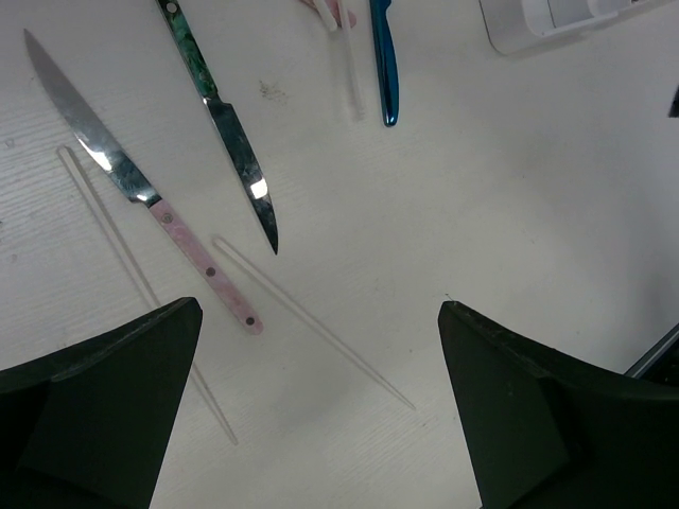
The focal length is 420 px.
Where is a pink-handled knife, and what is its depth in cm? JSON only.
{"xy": [92, 135], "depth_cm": 25.7}
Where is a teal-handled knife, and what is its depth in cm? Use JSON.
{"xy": [223, 111], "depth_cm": 28.9}
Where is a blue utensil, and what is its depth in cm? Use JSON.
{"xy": [385, 55], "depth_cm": 34.1}
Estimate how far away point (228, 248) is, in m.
0.293
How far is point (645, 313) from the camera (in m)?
0.527
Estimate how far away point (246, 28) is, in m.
0.296
